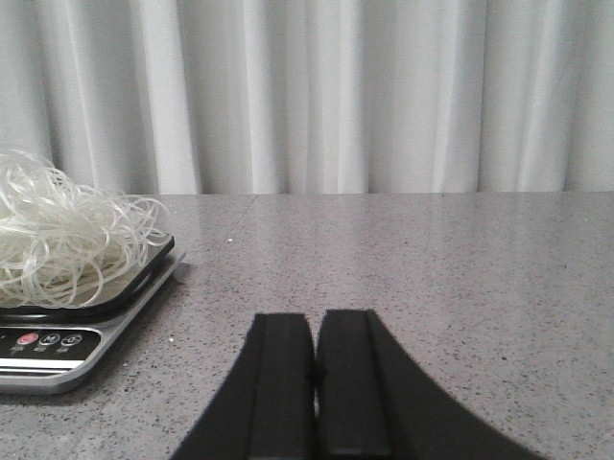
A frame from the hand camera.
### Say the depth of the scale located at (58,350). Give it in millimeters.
291 millimeters

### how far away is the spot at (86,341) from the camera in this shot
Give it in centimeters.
29.8 centimeters

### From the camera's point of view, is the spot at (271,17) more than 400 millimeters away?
yep

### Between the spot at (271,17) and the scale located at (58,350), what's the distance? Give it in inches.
20.6 inches

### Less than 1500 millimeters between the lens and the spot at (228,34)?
yep

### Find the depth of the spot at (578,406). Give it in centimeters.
26.4 centimeters

